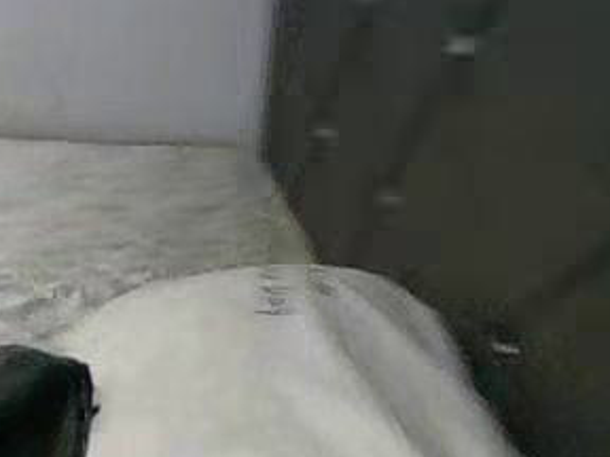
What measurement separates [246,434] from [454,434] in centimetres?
12.2

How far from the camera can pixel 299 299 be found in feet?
2.151

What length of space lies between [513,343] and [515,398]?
3.8 cm

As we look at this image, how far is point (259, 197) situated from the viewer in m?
1.302

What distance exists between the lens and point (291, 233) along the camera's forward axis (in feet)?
3.928

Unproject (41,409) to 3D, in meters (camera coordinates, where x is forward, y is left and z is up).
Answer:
(0.083, 0.026, -0.018)

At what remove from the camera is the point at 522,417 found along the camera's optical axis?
0.578m

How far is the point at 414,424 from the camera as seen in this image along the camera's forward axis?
1.618 ft

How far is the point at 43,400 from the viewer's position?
84mm

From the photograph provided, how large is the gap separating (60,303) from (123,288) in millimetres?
78

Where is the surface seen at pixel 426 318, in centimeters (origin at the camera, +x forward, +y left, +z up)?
(69.9, -9.9, -7.4)

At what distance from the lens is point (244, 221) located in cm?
122.2

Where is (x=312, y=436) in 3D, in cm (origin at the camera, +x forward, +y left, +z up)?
(49.1, -0.4, -12.1)

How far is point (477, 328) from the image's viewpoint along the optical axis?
0.655 meters

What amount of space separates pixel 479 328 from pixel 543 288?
9.7 cm

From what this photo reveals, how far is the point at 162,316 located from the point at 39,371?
591 millimetres

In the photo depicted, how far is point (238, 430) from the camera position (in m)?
0.508
